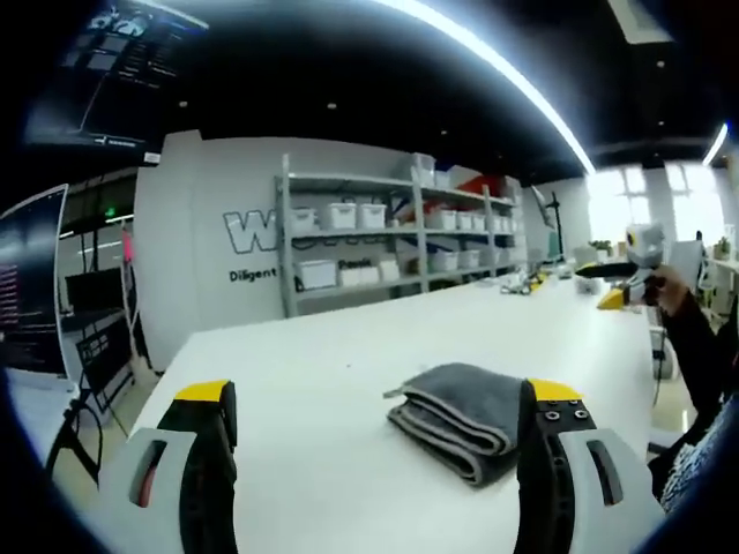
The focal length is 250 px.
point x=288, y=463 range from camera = 0.23 metres
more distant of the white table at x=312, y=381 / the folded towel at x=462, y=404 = The white table
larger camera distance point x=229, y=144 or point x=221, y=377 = Point x=229, y=144
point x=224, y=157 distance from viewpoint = 2.34 metres
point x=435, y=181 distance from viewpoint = 3.08 metres
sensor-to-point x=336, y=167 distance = 3.07 metres
